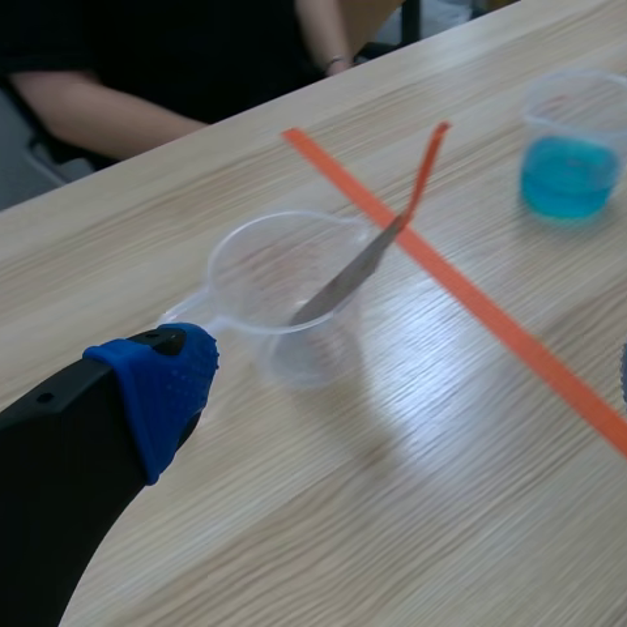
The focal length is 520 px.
the blue liquid width = 7.3 centimetres
measured depth of the blue liquid = 39.2 centimetres
the cup at pixel [277, 260] depth from viewpoint = 34.0 centimetres
